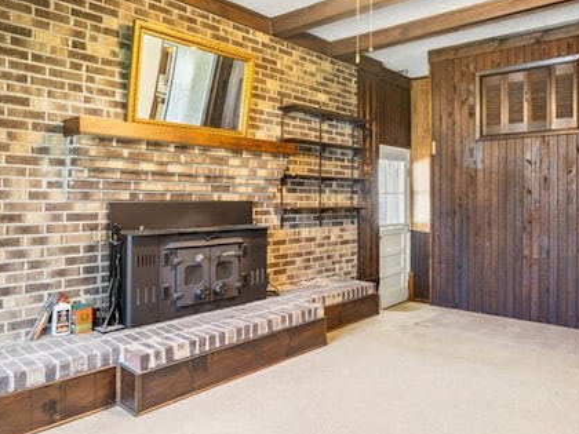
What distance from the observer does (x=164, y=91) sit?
3.53 m

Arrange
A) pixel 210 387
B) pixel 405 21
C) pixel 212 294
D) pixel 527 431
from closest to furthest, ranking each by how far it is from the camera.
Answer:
pixel 527 431 → pixel 210 387 → pixel 212 294 → pixel 405 21

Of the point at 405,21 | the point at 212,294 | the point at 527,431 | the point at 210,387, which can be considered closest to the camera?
the point at 527,431

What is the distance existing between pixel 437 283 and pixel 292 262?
1.74 metres

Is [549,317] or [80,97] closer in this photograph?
[80,97]

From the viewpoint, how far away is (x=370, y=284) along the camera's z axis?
473 cm

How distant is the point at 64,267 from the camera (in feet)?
10.5

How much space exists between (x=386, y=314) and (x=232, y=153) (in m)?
2.35

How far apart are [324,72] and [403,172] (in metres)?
1.83

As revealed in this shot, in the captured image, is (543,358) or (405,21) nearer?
(543,358)

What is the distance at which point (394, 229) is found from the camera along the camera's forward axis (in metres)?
5.94

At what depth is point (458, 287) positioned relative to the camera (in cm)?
501

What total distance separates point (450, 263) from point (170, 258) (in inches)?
122

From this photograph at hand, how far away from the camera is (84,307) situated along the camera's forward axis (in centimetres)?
318

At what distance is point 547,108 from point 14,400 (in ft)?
15.2

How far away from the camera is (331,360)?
137 inches

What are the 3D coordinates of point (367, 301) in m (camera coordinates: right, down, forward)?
(0.79, 0.84, 4.68)

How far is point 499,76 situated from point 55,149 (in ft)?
13.2

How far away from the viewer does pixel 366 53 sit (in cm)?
511

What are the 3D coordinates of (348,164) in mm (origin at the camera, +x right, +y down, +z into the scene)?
(671, -594, 5230)

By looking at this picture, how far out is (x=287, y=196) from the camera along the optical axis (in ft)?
15.2

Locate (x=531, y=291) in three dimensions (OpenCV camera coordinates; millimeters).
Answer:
(2403, 742, 4438)
